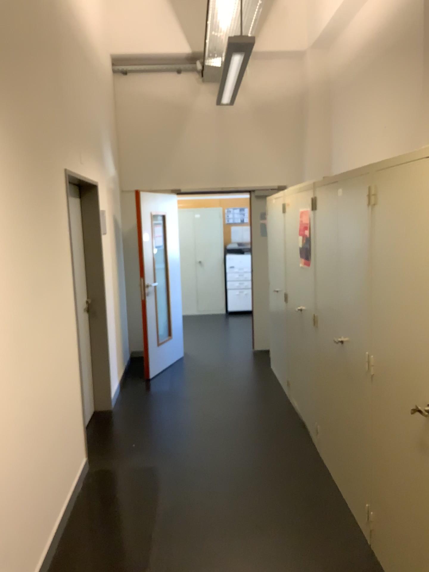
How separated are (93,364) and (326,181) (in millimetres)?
2527

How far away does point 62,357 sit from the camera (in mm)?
2756

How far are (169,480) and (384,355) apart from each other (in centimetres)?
173

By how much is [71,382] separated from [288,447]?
5.32 feet

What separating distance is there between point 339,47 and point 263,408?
3.72 m

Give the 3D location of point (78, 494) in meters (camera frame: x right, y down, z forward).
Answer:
(-0.84, 1.33, 2.97)

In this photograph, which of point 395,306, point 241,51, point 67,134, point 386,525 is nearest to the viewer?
point 395,306

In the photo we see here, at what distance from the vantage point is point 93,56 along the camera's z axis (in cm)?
418

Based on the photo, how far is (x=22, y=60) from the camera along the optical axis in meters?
2.29

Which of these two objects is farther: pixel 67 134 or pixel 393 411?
pixel 67 134

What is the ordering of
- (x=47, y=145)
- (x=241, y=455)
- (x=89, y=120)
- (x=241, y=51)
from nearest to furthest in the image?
(x=47, y=145)
(x=241, y=455)
(x=241, y=51)
(x=89, y=120)

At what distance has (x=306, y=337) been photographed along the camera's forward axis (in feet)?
11.9

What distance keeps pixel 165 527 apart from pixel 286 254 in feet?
7.87

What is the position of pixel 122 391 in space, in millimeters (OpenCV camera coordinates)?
(-915, 1123, 4828)

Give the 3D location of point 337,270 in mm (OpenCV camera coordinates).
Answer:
(712, -54, 2752)

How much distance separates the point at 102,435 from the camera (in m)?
3.78

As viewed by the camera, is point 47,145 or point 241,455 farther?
point 241,455

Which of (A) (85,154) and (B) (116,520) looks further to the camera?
(A) (85,154)

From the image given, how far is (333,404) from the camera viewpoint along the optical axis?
296 cm

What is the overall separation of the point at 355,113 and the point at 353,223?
2636 millimetres

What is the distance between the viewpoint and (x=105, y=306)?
4555 millimetres

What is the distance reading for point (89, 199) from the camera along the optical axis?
4133mm

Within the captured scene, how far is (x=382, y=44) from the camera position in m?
3.86
